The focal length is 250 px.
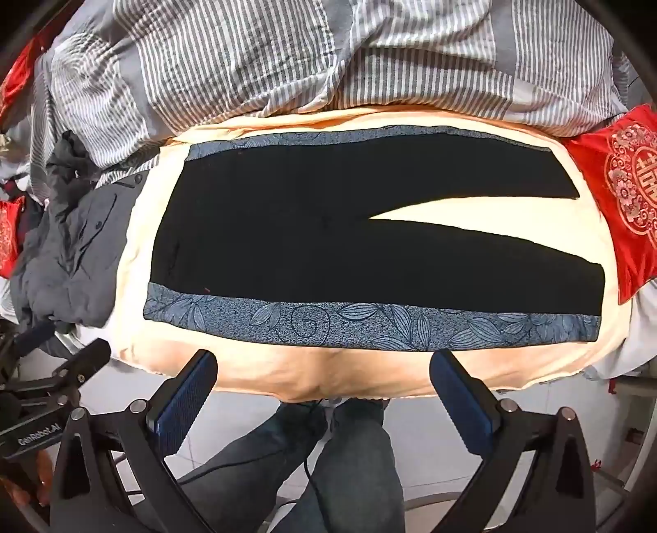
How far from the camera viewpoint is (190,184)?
1.312 feet

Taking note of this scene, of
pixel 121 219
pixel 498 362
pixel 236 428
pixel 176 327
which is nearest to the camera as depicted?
pixel 498 362

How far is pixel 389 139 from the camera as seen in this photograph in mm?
385

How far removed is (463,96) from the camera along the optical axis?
1.074 ft

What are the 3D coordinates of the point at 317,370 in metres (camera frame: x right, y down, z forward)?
(-0.009, 0.128, 0.339)

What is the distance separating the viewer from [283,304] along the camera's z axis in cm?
31.8

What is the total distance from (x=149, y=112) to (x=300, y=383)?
0.611m

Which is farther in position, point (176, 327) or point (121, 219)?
point (121, 219)

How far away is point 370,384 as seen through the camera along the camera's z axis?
0.341 m

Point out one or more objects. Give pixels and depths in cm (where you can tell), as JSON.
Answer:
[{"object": "red embroidered cushion", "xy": [620, 189]}, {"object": "grey striped duvet", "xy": [329, 53]}, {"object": "peach cloth", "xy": [288, 369], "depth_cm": 34.2}]

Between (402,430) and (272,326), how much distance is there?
28.95 inches

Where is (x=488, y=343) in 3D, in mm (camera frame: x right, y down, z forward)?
(218, 86, 277)

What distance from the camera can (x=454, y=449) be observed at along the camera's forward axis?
704 mm

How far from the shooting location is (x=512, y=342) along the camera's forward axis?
27.0 cm

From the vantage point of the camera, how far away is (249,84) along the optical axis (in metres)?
0.351

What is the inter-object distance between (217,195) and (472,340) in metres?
0.443

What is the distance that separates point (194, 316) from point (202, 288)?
0.042 meters

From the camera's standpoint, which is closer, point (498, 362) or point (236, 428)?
point (498, 362)
